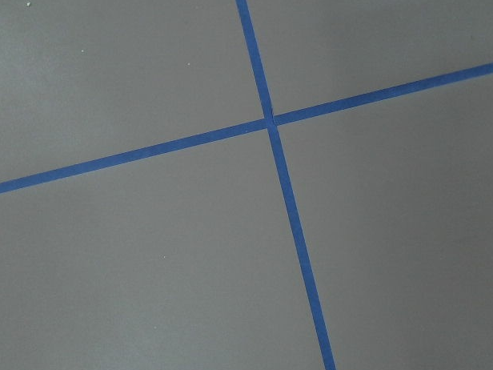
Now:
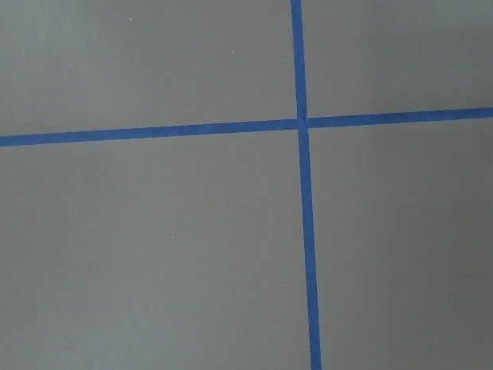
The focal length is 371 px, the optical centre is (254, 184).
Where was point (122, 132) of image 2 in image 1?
[94, 163]
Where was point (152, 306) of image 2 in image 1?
[156, 328]
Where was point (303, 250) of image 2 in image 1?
[294, 246]
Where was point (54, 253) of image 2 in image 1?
[50, 294]
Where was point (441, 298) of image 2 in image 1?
[437, 268]
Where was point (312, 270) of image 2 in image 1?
[306, 264]
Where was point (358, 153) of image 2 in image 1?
[330, 141]
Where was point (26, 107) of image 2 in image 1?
out of view
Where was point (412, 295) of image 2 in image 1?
[409, 271]
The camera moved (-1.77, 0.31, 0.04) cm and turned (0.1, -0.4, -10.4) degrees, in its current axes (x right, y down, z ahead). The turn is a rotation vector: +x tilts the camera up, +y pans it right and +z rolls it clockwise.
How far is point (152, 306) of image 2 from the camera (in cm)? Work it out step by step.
In image 1: (156, 328)
Lens distortion: small
Corrected for the turn = (156, 328) rotated by (-0.1, 0.4, 10.4) degrees = (134, 309)
Parallax in x = 134 - 152 = -18 px
Pixels from centre = 134 - 254 = -120 px
Depth = (focal length * move right - pixels from centre * move ahead) / parallax = (371 * (-1.77) - (-120) * 0.04) / (-18) = (-656.67 - (-4.8)) / (-18) = -651.87 / (-18) = 36.2 cm
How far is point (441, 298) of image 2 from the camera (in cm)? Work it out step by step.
In image 1: (437, 268)
Lens distortion: small
Corrected for the turn = (437, 268) rotated by (-0.1, 0.4, 10.4) degrees = (422, 301)
Parallax in x = 422 - 441 = -19 px
Pixels from centre = 422 - 254 = 168 px
Depth = (focal length * move right - pixels from centre * move ahead) / parallax = (371 * (-1.77) - 168 * 0.04) / (-19) = (-656.67 - 6.72) / (-19) = -663.39 / (-19) = 34.9 cm
